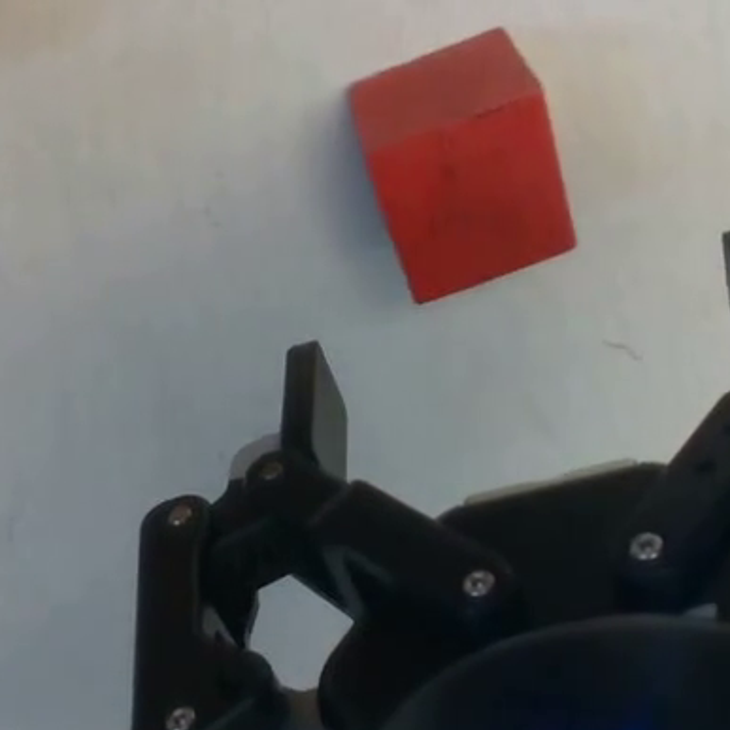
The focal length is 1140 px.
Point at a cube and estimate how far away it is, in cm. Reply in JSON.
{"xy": [453, 131], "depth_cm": 29.5}
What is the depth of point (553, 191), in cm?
30.8
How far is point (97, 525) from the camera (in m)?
0.423
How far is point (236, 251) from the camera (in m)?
0.362
